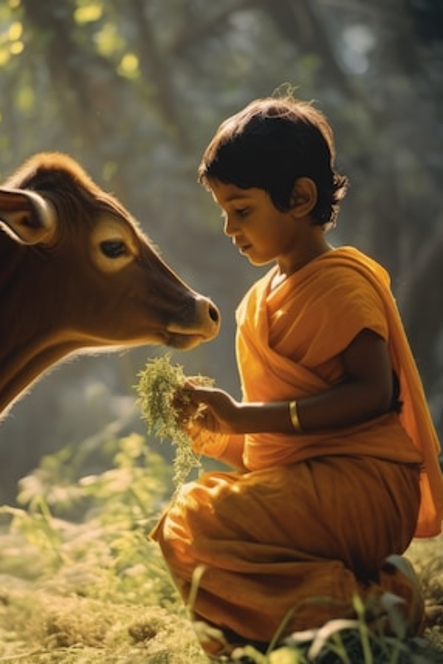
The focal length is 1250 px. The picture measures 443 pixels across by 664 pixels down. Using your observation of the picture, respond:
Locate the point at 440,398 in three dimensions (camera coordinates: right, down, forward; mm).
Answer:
(1502, 457, 8626)

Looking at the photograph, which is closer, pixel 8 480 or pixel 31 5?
pixel 31 5

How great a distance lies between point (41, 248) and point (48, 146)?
6004 mm

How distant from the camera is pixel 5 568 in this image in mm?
5641

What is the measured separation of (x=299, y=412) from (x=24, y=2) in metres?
4.56

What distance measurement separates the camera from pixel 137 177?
29.1 ft

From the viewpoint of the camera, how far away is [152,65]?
8769mm

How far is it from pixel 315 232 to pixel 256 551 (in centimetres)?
92

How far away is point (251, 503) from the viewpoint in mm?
3354

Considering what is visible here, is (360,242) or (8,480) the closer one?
(360,242)

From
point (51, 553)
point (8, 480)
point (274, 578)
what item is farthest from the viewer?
point (8, 480)

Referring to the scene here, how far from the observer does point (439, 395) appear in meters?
8.63

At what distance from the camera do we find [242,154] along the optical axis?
3.41m

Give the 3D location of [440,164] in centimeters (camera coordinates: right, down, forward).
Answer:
(185, -141, 1061)

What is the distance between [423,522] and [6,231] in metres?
1.48

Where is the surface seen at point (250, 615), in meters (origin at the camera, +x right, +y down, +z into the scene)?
(0.07, 0.74, 3.27)

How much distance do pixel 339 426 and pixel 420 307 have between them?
4.20m

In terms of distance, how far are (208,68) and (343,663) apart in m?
8.36

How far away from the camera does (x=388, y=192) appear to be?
9844 mm

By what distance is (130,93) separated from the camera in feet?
28.9

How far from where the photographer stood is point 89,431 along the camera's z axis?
12.0 meters

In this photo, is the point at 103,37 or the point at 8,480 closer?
the point at 103,37

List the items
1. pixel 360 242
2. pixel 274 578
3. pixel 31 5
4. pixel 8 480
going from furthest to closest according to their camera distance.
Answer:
1. pixel 8 480
2. pixel 360 242
3. pixel 31 5
4. pixel 274 578
